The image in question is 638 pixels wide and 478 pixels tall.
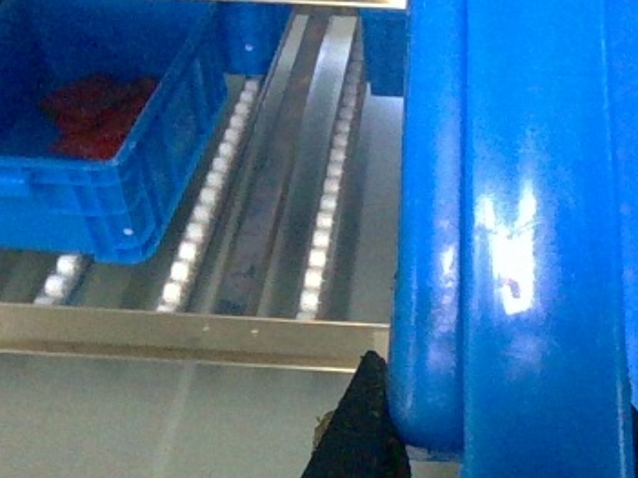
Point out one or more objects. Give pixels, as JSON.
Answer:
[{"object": "small blue bin", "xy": [37, 137]}]

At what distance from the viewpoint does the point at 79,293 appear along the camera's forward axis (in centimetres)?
95.5

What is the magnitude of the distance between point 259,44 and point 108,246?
1.224 feet

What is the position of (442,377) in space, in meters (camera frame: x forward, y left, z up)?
(0.073, -0.012, -0.014)

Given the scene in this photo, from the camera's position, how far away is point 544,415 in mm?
65

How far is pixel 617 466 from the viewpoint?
0.204ft

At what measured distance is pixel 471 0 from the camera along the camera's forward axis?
0.075 meters

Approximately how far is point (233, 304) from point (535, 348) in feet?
2.928

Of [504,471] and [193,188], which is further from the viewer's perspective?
[193,188]

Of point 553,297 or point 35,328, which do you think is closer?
point 553,297

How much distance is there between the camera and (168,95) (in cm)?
95.0

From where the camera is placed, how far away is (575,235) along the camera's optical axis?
0.068 metres

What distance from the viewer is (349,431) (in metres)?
0.086

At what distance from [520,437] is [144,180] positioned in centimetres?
88.1

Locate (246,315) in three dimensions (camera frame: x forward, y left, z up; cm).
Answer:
(95.3, 8.9, -9.6)

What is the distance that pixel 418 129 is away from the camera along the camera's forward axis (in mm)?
76
